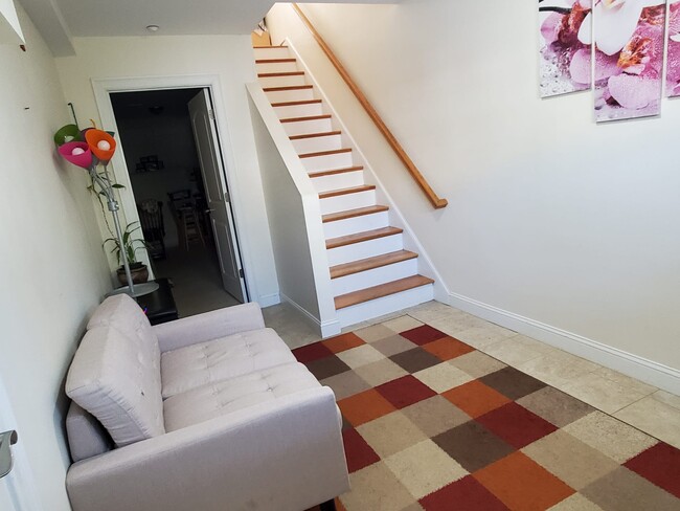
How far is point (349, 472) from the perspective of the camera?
1.76 meters

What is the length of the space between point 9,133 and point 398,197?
2.79m

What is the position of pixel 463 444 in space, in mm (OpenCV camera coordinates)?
(552, 841, 1837)

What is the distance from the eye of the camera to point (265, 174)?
3654mm

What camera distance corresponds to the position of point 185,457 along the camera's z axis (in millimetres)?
1261

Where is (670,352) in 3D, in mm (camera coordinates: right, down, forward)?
(1580, 463, 1976)

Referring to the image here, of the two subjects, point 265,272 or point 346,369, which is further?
point 265,272

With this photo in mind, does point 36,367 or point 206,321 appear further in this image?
point 206,321

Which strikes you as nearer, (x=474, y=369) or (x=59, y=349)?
(x=59, y=349)

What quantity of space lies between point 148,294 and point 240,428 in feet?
6.32

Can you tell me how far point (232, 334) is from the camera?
2.28 metres

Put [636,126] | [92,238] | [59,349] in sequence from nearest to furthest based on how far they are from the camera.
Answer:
[59,349]
[636,126]
[92,238]

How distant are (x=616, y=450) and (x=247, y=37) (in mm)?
3772

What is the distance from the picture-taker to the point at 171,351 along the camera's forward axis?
7.12 feet

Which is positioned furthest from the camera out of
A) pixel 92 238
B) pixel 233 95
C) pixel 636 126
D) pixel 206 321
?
pixel 233 95

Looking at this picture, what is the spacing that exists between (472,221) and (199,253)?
15.9ft

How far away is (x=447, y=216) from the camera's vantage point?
10.5 ft

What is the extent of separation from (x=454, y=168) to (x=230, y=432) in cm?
240

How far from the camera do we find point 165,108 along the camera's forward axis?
651cm

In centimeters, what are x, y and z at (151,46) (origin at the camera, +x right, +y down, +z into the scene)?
(-150, -166, 327)

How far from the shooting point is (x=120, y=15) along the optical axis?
2.74m

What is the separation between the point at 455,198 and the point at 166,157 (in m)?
6.00

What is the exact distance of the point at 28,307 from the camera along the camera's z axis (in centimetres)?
123
